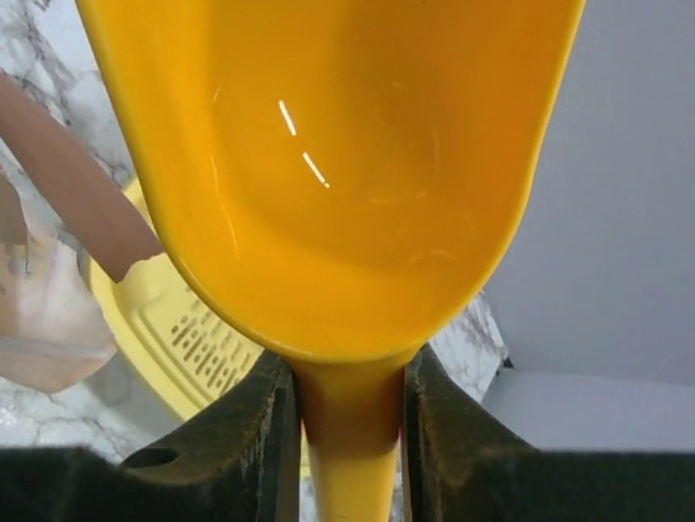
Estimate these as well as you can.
Input: Which has the larger distance to the camera, the scoop @ 331,121 or the surface at 616,154?
Output: The surface at 616,154
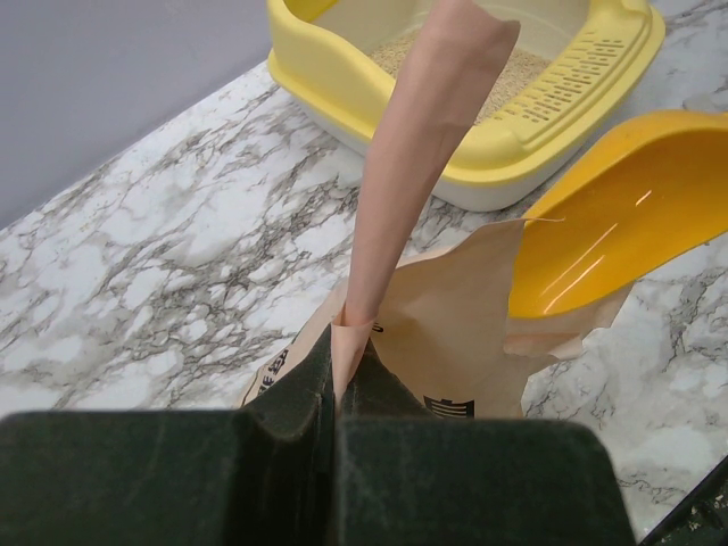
Input: Which has the larger distance to the camera, the litter box @ 375,96 or the bag @ 455,330?
Output: The litter box
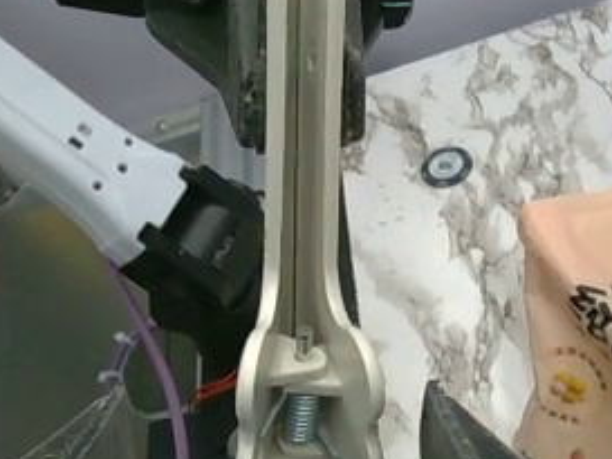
Input: Which has the larger distance to the camera, the surface at 86,63 or the surface at 476,283?
Output: The surface at 86,63
